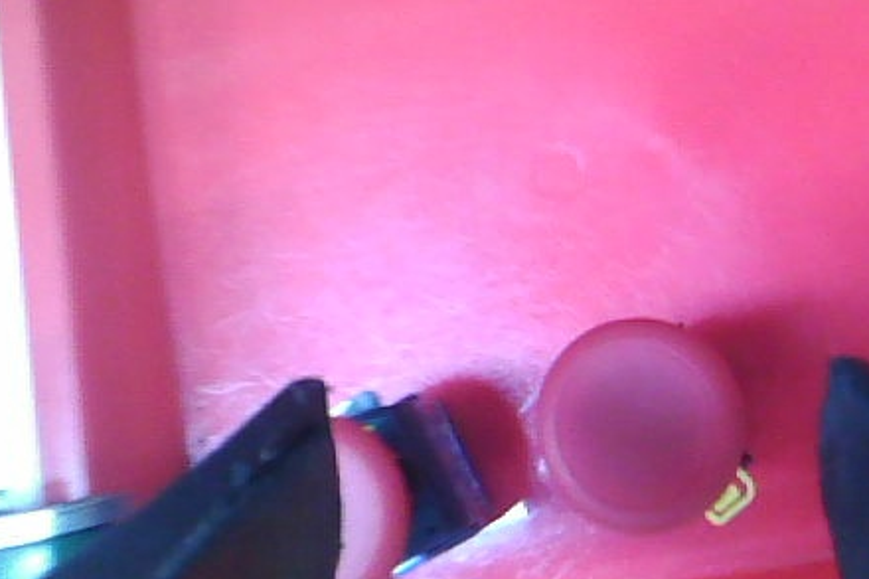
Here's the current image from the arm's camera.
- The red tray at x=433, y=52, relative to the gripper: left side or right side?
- From what I can see, left.
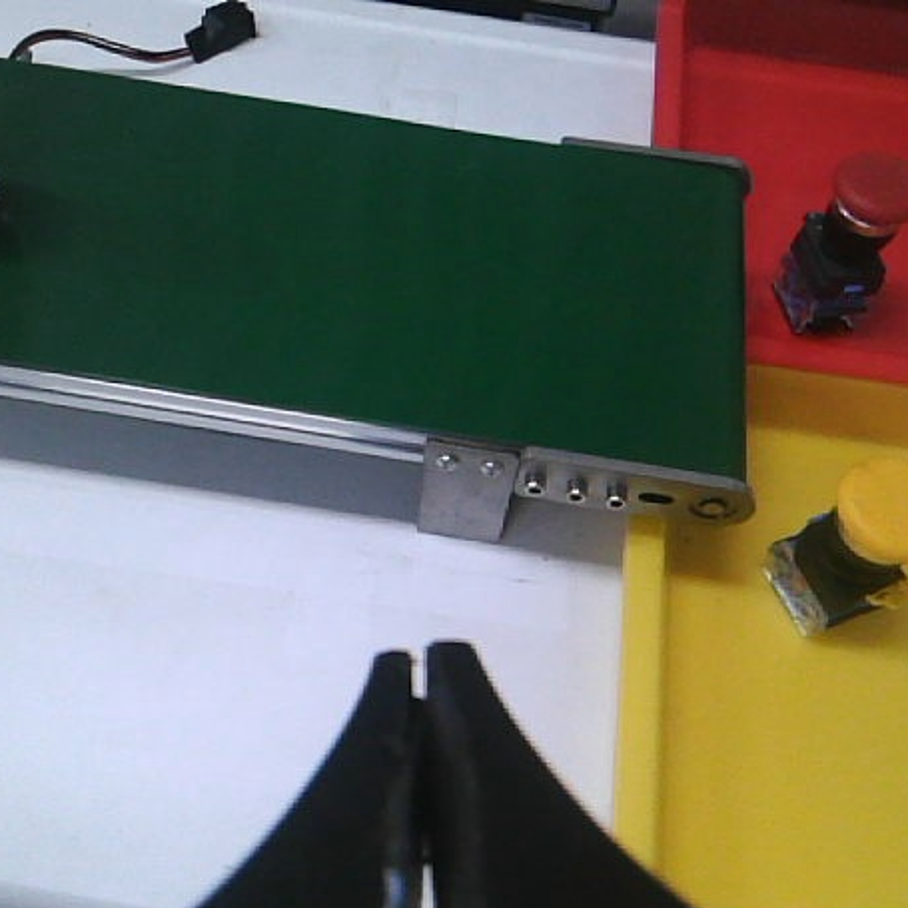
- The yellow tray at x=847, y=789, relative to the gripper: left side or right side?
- From what I can see, right.
